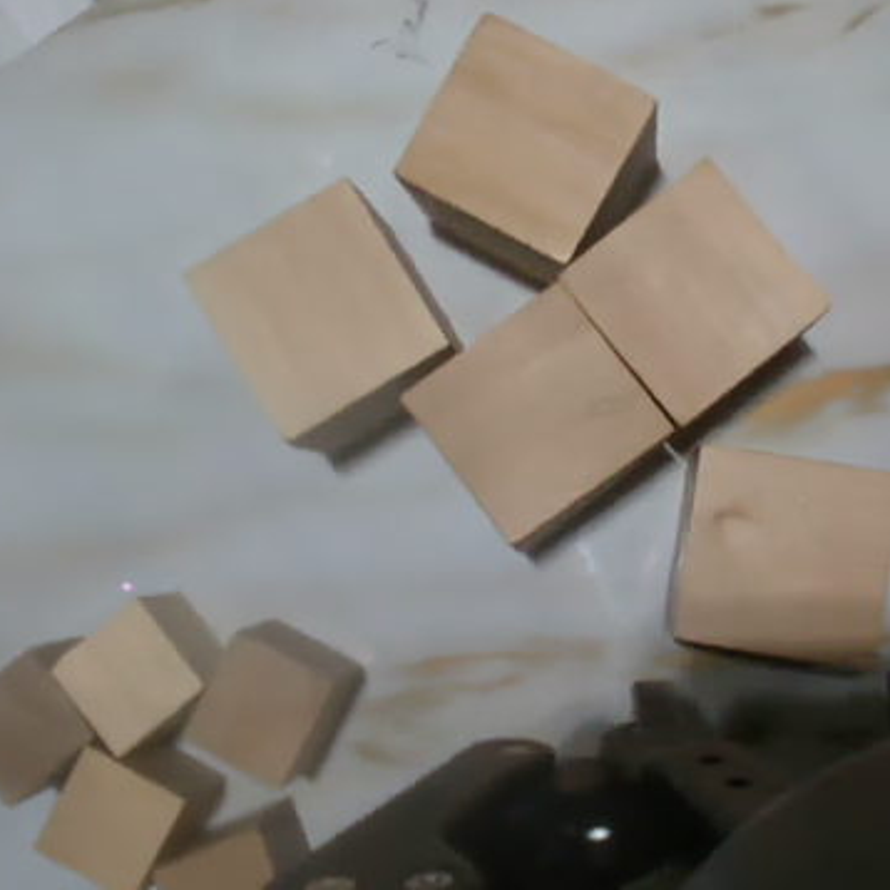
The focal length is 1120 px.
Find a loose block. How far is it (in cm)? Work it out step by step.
Pixel: (575, 369)
Edges: (460, 476), (618, 359)
Size in the image = sqrt((618 - 460)^2 + (476 - 359)^2) = 197 px
Real size ≈ 4.8 cm
Distance = focal length * real size / size in the image = 1120 * 4.8 / 197 = 27.3 cm
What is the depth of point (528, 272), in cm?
31.6
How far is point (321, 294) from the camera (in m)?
0.280
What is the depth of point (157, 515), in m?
0.324
